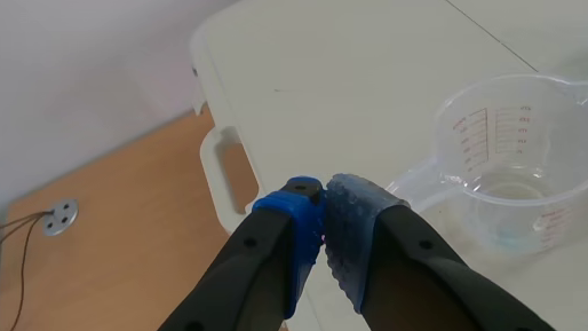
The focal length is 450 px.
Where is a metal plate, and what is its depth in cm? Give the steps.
Pixel: (65, 211)
Edges: (45, 232), (75, 201)
Size in pixels = √((75 - 45)² + (232 - 201)²) = 43 px
Real size ≈ 7.1 cm
Depth = focal length · real size / size in pixels = 450 · 7.1 / 43 = 74.3 cm
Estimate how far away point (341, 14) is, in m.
0.50
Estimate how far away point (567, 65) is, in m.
0.37
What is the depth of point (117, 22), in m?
0.69
